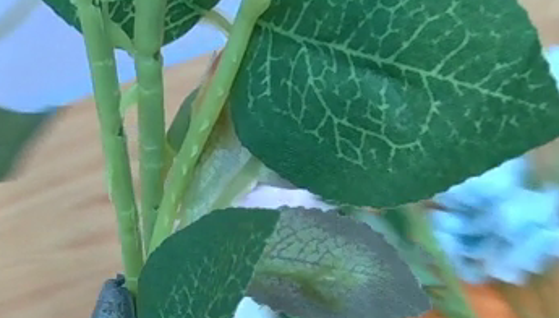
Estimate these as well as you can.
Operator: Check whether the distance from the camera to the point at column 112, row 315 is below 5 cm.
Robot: No.
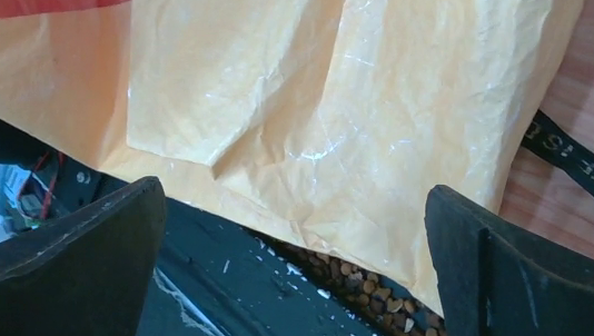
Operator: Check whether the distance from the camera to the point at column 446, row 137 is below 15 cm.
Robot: No.
